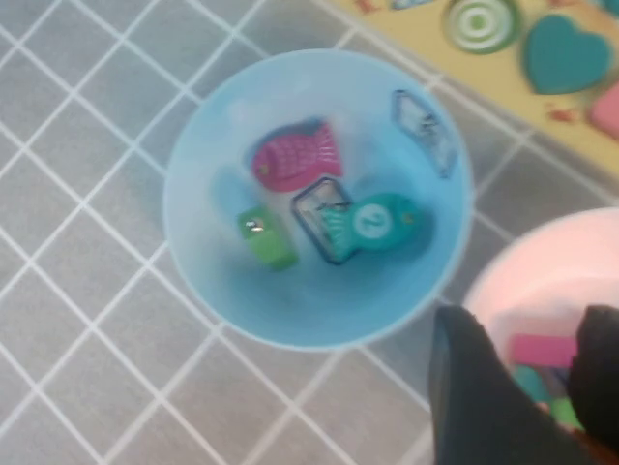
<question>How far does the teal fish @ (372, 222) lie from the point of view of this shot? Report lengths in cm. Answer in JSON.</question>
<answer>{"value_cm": 24.9}</answer>
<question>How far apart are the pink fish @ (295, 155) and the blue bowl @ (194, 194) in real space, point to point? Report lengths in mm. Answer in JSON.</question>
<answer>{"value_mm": 49}</answer>
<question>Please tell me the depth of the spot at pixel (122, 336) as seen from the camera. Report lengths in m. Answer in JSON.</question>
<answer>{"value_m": 0.281}</answer>
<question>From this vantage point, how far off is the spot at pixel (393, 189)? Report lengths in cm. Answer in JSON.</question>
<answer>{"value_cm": 26.0}</answer>
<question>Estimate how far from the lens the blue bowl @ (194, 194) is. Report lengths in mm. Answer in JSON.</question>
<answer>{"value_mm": 255}</answer>
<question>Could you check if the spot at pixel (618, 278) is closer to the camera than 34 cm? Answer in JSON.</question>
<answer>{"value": true}</answer>
